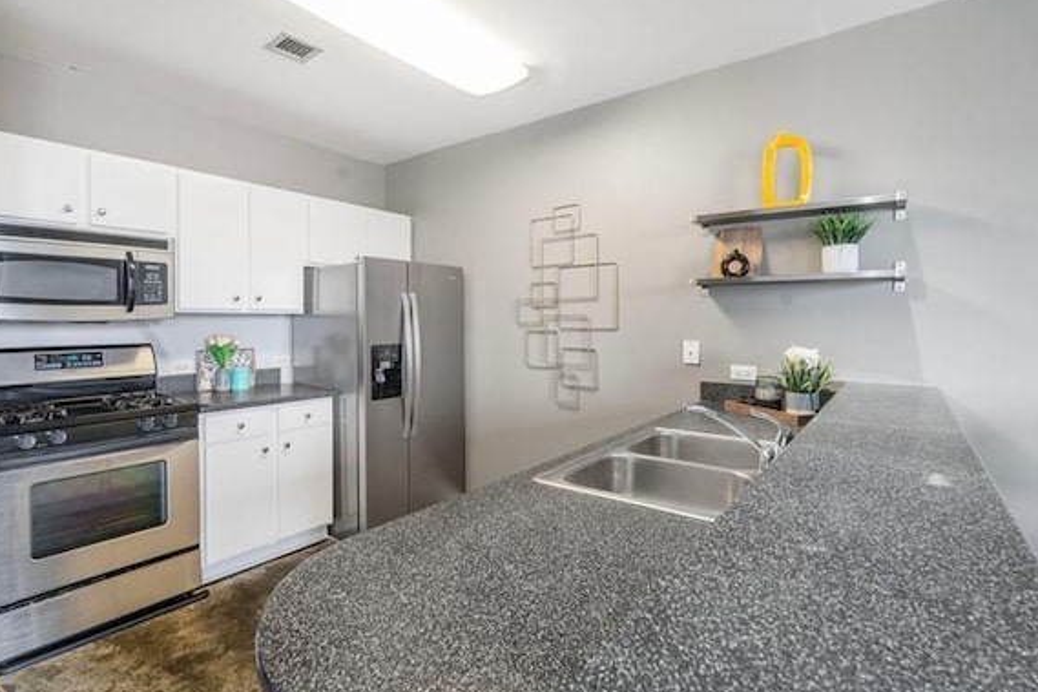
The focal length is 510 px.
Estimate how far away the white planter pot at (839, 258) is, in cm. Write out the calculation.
Endpoints: (820, 258), (859, 258)
True size ≈ 15.8 cm
Apparent size = 859 − 820 = 39 px
Depth = focal length × true size ÷ apparent size = 510 × 15.8 ÷ 39 = 206.6 cm
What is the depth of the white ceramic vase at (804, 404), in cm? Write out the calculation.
Endpoints: (783, 402), (820, 403)
True size ≈ 14.1 cm
Apparent size = √((820 − 783)² + (403 − 402)²) = 37 px
Depth = focal length × true size ÷ apparent size = 510 × 14.1 ÷ 37 = 194.4 cm
